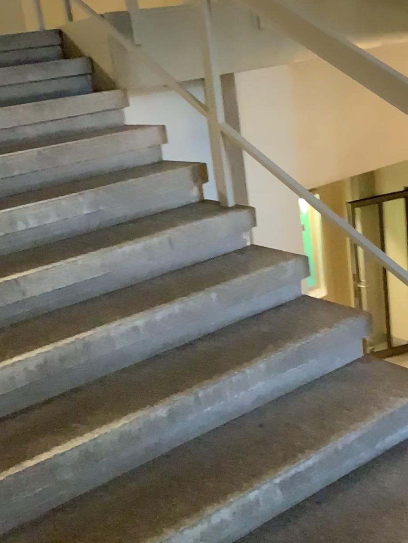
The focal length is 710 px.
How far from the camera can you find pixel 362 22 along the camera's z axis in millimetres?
4309

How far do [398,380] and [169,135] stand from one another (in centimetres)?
216

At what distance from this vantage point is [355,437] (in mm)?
2072

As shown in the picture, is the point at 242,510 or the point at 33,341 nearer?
the point at 242,510

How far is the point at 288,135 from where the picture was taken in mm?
4490

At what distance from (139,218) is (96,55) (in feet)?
3.59

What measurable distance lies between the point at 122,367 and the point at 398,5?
11.4 feet

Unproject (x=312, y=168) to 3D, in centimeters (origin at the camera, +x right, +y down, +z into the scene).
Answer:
(72, -68, 470)

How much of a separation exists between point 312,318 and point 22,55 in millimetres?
2006

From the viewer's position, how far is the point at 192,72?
3.61 m

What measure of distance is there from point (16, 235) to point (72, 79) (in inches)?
47.0

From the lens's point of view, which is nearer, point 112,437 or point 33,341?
point 112,437

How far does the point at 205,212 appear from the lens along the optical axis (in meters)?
2.79

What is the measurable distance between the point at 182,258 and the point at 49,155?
0.74 m

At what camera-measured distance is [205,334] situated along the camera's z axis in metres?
2.44

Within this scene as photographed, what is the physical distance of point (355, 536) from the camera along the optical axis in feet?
6.04

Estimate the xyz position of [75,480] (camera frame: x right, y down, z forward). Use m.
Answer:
(-0.34, 0.56, 1.89)

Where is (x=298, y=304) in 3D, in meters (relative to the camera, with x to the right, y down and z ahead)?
(0.35, 0.12, 2.60)

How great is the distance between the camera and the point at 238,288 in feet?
8.06

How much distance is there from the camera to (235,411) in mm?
2175
